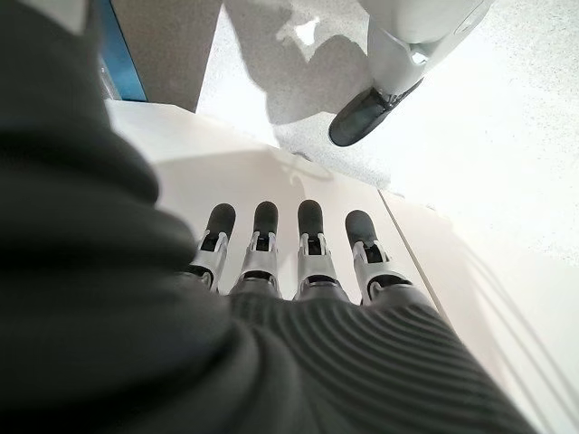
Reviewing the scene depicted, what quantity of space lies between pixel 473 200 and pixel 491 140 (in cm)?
10.6

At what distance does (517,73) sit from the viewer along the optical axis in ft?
1.34

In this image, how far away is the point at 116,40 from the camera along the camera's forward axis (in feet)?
1.14

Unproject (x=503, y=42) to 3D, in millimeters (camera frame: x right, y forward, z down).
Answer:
(364, 401, -268)

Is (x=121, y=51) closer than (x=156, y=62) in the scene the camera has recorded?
Yes

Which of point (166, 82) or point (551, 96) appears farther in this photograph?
point (166, 82)

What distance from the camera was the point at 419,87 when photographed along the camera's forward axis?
45.2cm

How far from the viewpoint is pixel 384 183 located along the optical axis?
0.53 meters

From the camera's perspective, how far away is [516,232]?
1.589 feet

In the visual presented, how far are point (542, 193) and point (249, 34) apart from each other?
591 mm

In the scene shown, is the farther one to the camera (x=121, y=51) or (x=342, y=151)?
(x=342, y=151)

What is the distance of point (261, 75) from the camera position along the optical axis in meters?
0.52

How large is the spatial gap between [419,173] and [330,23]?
0.30 metres

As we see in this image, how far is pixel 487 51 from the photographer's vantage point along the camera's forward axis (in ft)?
1.35

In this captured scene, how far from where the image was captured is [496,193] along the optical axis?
47.6 centimetres

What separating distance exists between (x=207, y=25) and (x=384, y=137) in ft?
1.29

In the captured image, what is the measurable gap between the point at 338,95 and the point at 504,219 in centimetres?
37.5

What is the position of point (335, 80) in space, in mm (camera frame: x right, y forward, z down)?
(125, 484, -247)

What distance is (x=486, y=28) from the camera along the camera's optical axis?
0.40 meters

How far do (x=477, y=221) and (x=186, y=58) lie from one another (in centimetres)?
64.3

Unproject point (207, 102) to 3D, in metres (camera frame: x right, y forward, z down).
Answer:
(-0.121, 0.565, -0.243)
